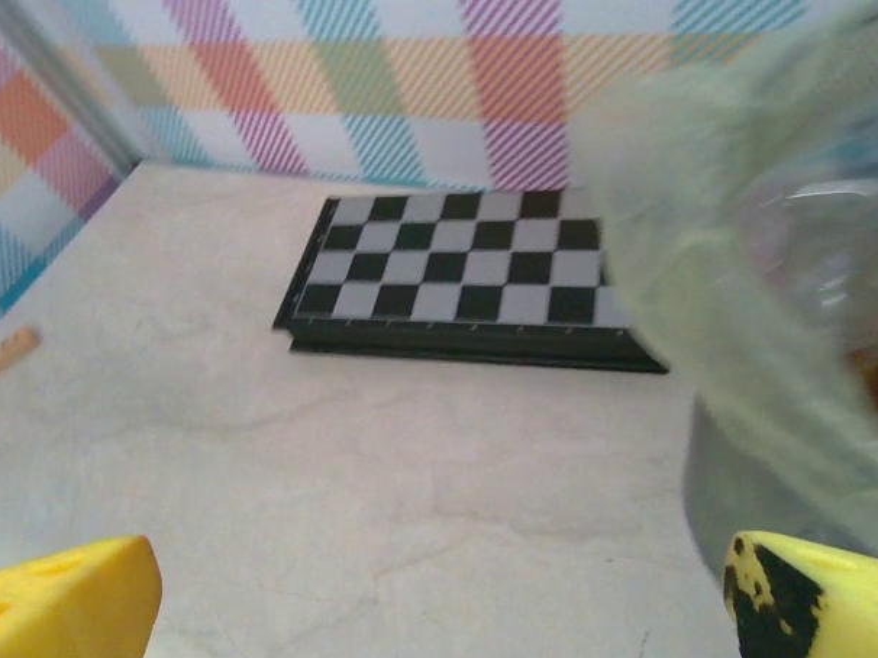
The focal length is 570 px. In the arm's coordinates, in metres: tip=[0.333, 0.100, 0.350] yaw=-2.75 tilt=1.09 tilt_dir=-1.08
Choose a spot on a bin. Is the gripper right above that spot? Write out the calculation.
Bin: at (764, 312)
Going straight down, the gripper lands: below the picture
Gap right in the picture ≈ 0.085 m
Gap up in the picture ≈ 0.074 m
Picture right, in the arm's axes = (cos(yaw), sin(yaw)) = (cos(-2.75), sin(-2.75)) = (-0.924, -0.382)
Picture up, in the arm's axes = (-sin(yaw), cos(yaw)) = (0.382, -0.924)
Move = gap right × picture right + gap up × picture up = 0.085 × (-0.924, -0.382) + 0.074 × (0.382, -0.924) = (-0.050, -0.101) m
Goal = tip + move = (0.333, 0.100) + (-0.050, -0.101) = (0.283, -0.001) m
Distance to move = √((-0.050)² + (-0.101)²) = 0.113 m
Lined up (within 0.02 m)? 0.113 ≥ 0.02, so no
